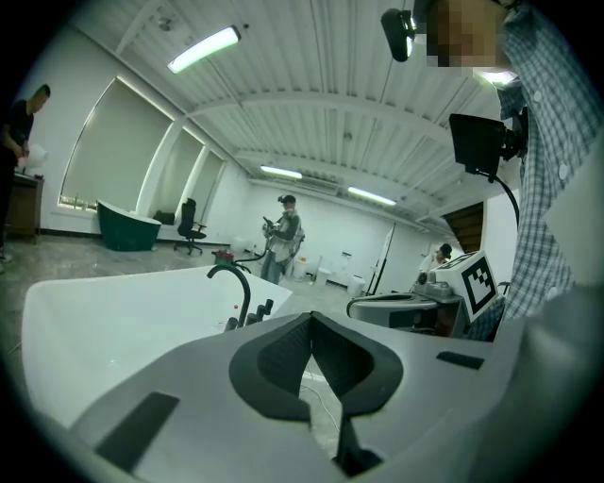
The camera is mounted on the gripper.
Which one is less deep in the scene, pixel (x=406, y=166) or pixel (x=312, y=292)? pixel (x=406, y=166)
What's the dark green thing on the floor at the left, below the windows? It's a dark green freestanding bathtub.
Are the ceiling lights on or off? The ceiling lights are on.
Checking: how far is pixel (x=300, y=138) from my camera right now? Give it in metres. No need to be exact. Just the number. 2.6
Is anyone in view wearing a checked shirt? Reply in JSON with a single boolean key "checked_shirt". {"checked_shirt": true}
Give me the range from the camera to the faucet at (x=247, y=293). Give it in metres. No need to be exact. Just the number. 0.5
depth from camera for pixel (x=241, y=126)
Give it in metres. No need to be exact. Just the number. 2.5
